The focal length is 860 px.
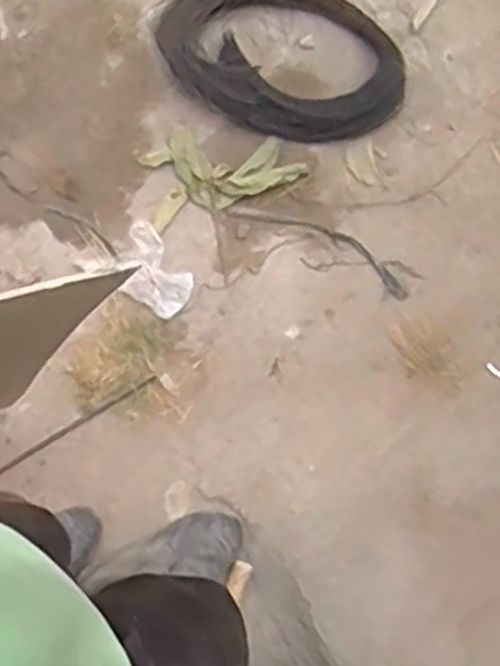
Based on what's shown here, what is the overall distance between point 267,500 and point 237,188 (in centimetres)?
52.8

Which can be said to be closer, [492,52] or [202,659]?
[202,659]

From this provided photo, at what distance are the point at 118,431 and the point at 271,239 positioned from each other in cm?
41.1

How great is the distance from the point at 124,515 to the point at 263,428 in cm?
25.6

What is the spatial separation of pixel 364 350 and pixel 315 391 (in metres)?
0.10

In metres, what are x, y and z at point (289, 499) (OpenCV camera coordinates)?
(0.059, 0.252, 1.321)

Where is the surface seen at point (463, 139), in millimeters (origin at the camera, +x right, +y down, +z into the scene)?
(365, -332, 1484)

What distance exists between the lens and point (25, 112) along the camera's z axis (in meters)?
1.48

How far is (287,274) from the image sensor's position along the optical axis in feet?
4.75

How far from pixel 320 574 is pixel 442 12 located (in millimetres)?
987

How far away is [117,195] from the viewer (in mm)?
1456

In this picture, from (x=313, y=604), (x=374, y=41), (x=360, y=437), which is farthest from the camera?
(x=374, y=41)

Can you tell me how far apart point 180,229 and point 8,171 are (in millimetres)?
318

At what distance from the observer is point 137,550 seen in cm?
127.5

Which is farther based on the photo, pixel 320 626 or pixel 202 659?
pixel 320 626

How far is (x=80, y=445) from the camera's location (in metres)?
1.38

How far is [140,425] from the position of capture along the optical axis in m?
1.38

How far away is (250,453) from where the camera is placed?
53.25 inches

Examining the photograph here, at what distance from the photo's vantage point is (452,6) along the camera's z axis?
1.53 metres

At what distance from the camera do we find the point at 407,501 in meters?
1.30

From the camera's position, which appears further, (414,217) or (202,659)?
(414,217)

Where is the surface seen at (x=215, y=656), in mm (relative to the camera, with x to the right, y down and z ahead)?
(-29, 265, 716)

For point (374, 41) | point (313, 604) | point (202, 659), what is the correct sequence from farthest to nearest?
point (374, 41) → point (313, 604) → point (202, 659)
